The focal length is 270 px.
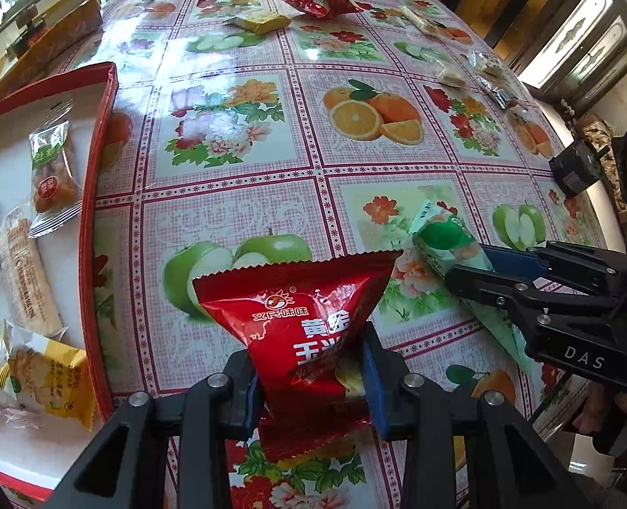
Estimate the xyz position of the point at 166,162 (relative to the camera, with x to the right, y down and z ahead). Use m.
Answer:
(-0.100, -0.063, 0.160)

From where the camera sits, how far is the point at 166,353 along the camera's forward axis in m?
0.128

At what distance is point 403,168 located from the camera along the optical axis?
19.1 cm

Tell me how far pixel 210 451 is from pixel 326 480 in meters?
0.108

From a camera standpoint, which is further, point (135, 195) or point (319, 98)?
point (319, 98)

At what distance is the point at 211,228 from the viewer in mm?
154

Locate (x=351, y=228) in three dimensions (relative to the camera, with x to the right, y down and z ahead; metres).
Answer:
(0.023, -0.016, 0.169)

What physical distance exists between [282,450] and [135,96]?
26.9cm

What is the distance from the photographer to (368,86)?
0.216m

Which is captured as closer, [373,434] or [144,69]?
[373,434]

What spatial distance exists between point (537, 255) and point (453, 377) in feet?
0.321

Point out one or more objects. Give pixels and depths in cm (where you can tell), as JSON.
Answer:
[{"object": "pouch", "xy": [319, 5]}, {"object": "chip bag", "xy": [306, 321], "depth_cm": 9.2}, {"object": "bar", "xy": [260, 22]}, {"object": "box", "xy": [47, 41]}, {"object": "tray", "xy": [88, 205], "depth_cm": 10.9}]

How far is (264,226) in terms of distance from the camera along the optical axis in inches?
6.31

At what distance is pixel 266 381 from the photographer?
83mm

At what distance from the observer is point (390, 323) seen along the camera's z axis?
15.4cm

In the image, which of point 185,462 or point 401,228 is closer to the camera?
point 185,462

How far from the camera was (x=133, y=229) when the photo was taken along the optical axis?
143 mm

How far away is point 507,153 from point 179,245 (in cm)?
31.6
